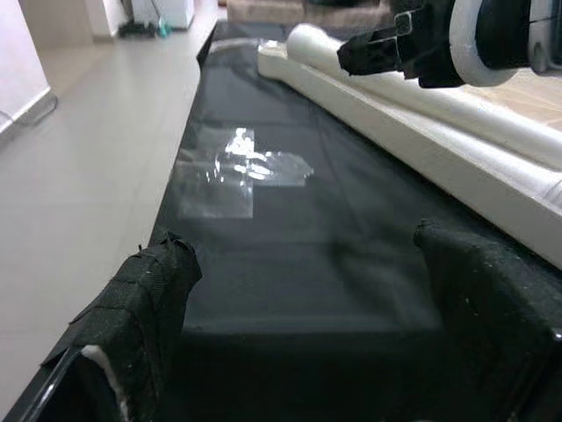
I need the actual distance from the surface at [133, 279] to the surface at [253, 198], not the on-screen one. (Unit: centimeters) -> 21.4 centimeters
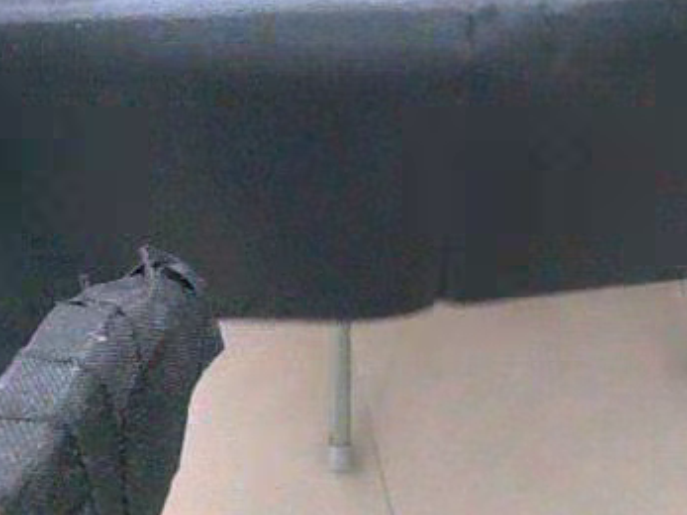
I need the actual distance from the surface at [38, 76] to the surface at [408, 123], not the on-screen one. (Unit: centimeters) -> 12.1 centimeters
